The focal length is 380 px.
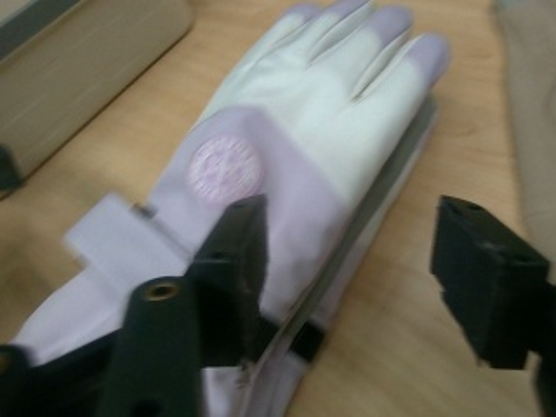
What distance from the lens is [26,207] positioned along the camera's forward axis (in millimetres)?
294

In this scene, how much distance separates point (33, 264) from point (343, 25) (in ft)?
0.793

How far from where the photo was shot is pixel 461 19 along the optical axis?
261 millimetres

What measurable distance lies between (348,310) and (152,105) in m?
0.235

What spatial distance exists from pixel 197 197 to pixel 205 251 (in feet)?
0.241

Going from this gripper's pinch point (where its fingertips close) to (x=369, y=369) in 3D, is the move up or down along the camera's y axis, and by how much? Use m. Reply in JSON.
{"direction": "down", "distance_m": 0.063}

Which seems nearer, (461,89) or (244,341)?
(244,341)

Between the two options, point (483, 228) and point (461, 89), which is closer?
point (483, 228)

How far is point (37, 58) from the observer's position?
0.915 ft

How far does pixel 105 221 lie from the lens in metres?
0.159

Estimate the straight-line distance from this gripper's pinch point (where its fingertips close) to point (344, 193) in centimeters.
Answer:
3.4

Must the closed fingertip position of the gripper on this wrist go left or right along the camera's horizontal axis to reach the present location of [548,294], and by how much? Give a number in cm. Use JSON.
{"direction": "right", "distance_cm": 3.3}

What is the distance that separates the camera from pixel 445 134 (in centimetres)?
21.4

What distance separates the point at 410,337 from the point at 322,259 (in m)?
0.067

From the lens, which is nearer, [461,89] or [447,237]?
[447,237]

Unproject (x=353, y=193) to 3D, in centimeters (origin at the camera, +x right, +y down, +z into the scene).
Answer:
(2.9, -0.6, 14.3)

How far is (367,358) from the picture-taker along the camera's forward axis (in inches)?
6.53

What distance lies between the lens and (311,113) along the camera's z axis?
0.510 ft

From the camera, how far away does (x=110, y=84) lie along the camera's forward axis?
32.7cm

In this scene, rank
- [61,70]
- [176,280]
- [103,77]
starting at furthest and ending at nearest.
1. [103,77]
2. [61,70]
3. [176,280]

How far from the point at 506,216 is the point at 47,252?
0.917 feet

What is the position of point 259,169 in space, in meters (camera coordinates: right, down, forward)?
(-0.007, -0.015, 0.147)

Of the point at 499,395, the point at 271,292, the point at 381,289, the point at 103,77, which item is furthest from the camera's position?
the point at 103,77

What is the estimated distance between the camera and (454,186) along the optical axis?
196 millimetres

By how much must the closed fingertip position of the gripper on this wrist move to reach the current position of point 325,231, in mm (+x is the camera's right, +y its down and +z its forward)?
(-2, 0, 28)

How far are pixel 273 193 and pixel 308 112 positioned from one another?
0.039m

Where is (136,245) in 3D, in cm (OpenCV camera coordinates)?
(-5.4, 1.4, 15.0)
